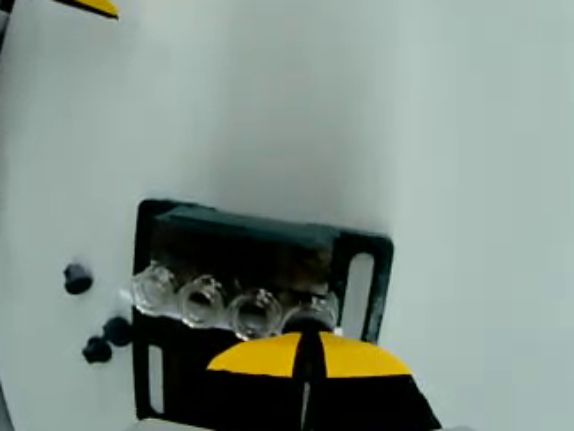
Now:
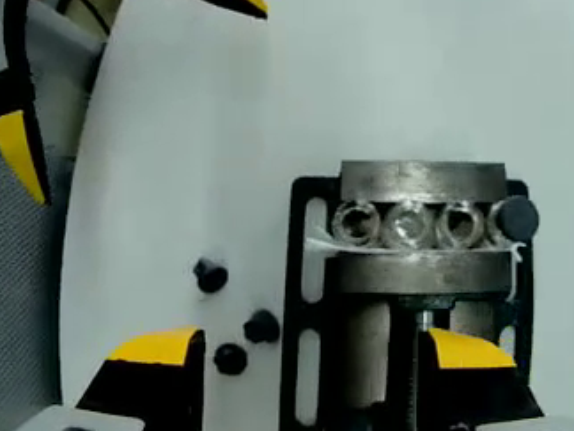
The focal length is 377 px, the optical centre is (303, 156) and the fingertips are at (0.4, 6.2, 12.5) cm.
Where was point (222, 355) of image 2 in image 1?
[91, 347]
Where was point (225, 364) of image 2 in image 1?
[94, 354]
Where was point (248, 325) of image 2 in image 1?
[106, 327]
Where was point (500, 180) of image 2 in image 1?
[320, 268]
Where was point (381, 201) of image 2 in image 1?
[181, 270]
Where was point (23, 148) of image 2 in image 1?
out of view
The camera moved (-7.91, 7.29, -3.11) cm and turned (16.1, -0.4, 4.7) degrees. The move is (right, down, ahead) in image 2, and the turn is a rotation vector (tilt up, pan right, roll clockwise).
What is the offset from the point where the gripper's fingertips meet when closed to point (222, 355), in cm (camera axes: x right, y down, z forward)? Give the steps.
In image 1: (91, 347)
Lens distortion: too large to triangulate
Estimated depth: about 17.9 cm
Right of the camera: about -4.4 cm
Down from the camera: about 10.7 cm
From the fingertips = (right, down, depth) - fingertips = (-4.4, 10.7, 17.9) - (0.4, 6.2, 12.5) = (-4.8, 4.5, 5.4) cm
Would closing now pinch that exact spot? no
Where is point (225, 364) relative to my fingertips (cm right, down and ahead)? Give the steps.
In image 1: (94, 354)
Lens distortion: too large to triangulate
Estimated depth: about 17.7 cm
Right of the camera: about -4.2 cm
Down from the camera: about 11.1 cm
From the fingertips = (right, down, depth) - fingertips = (-4.2, 11.1, 17.7) - (0.4, 6.2, 12.5) = (-4.6, 4.9, 5.2) cm
Would closing now pinch that exact spot? no
